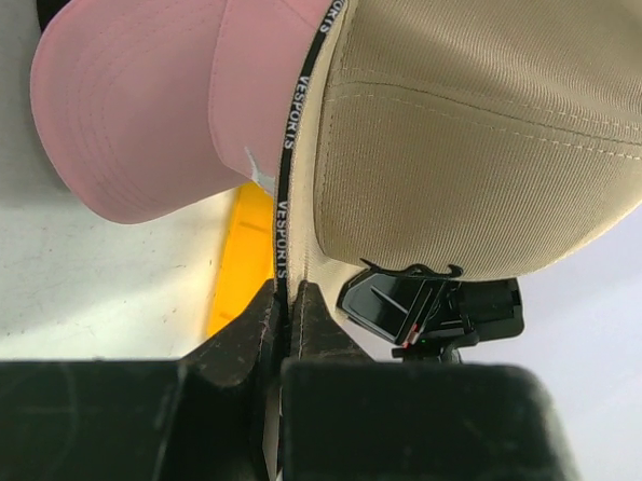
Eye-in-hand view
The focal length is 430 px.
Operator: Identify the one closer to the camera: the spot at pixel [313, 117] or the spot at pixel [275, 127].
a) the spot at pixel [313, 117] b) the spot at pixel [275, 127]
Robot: a
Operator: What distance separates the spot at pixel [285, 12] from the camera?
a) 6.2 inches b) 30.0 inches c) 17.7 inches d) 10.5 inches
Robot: a
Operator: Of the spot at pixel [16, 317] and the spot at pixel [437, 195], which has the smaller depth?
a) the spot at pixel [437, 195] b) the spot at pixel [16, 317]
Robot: a
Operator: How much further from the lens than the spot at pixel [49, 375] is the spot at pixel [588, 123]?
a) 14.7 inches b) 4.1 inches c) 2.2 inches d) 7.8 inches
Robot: b
